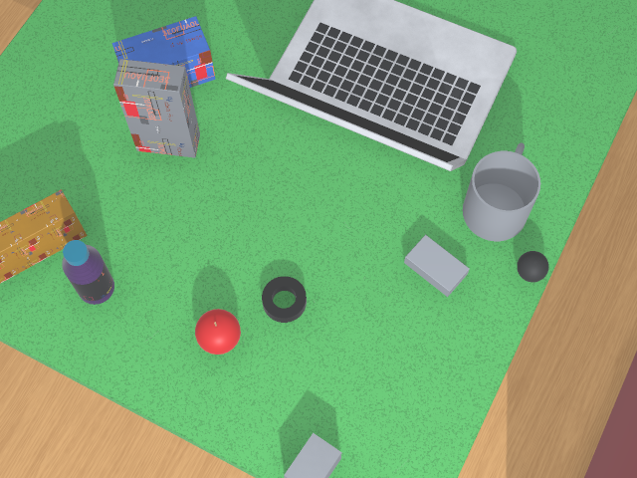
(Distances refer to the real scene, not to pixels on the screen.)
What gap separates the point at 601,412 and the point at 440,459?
0.880 metres

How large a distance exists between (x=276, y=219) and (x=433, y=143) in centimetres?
25.3

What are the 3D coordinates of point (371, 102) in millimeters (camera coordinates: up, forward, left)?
(201, 1489, -78)

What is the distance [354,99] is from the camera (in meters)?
1.490

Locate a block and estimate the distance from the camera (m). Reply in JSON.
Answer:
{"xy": [436, 265], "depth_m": 1.376}

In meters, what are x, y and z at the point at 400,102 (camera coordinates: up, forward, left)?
(0.201, 1.488, -0.121)

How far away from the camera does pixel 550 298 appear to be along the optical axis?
7.095 ft

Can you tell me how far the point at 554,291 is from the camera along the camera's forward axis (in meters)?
2.169

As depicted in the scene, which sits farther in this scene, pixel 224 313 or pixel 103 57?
pixel 103 57

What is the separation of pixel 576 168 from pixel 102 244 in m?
0.685

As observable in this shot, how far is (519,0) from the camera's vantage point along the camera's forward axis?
1573 mm

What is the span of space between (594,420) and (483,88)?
0.876m

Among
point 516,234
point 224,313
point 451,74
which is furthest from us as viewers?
point 451,74

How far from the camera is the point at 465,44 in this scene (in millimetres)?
1528

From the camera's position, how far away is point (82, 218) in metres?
1.430

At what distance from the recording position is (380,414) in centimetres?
132.0

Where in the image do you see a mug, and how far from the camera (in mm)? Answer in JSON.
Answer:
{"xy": [502, 191], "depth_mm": 1441}

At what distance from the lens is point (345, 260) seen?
140.4 cm

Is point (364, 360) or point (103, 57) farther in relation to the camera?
point (103, 57)
